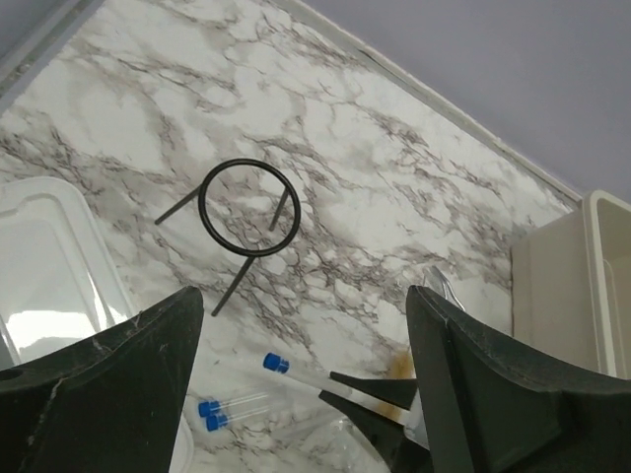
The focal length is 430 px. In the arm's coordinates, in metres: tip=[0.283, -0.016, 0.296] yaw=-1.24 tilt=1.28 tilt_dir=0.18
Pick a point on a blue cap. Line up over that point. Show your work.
Blue cap: at (217, 421)
Where the gripper would land: (177, 364)
Offset right in the picture ≈ 0.038 m
Offset up in the picture ≈ -0.048 m
Picture right, in the arm's axes = (cos(yaw), sin(yaw)) = (cos(-1.24), sin(-1.24)) = (0.325, -0.946)
Picture up, in the arm's axes = (-sin(yaw), cos(yaw)) = (0.946, 0.325)
Move = offset right × picture right + offset up × picture up = 0.038 × (0.325, -0.946) + (-0.048) × (0.946, 0.325) = (-0.033, -0.052) m
Goal = tip + move = (0.283, -0.016) + (-0.033, -0.052) = (0.250, -0.068) m
Length of the move = √((-0.033)² + (-0.052)²) = 0.062 m
Lined up before the move (within 0.02 m)? 0.062 ≥ 0.02, so no
